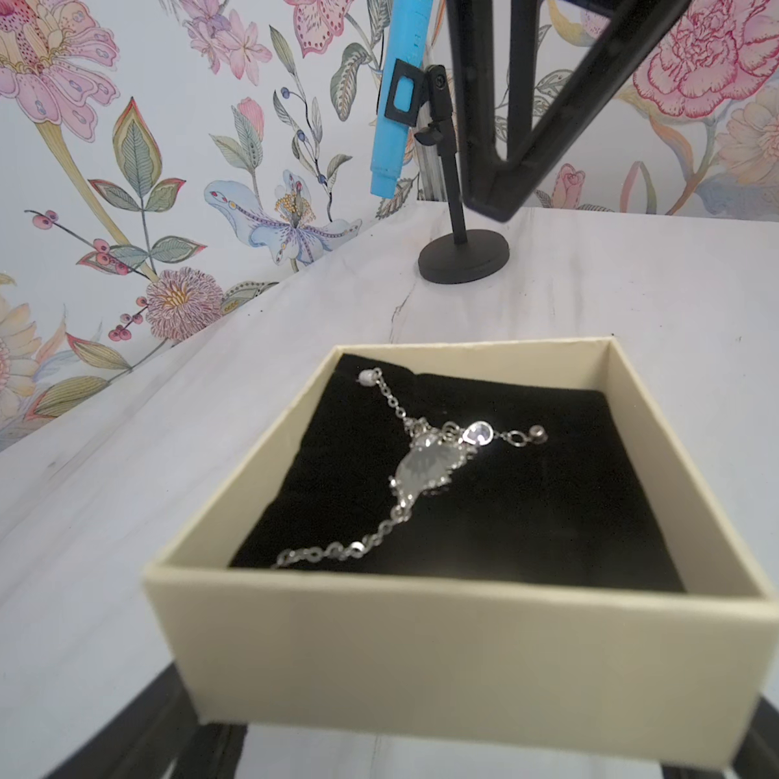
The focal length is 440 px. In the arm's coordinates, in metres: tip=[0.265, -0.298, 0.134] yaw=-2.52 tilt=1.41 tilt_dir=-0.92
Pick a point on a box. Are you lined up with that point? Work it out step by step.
Box: at (609, 672)
Where the gripper would land, going straight down: below the image
Error right in the image ≈ 0.026 m
Error up in the image ≈ -0.024 m, ignoring height (the point only appears above the landing spot because of the viewpoint)
Image right, in the arm's axes = (cos(yaw), sin(yaw)) = (cos(-2.52), sin(-2.52)) = (-0.813, -0.582)
Image up, in the arm's axes = (-sin(yaw), cos(yaw)) = (0.582, -0.813)
Move = error right × image right + error up × image up = 0.026 × (-0.813, -0.582) + (-0.024) × (0.582, -0.813) = (-0.035, 0.004) m
Goal = tip + move = (0.265, -0.298) + (-0.035, 0.004) = (0.230, -0.294) m
Distance to move = √((-0.035)² + 0.004²) = 0.035 m
Lined up (within 0.02 m)? 0.035 ≥ 0.02, so no
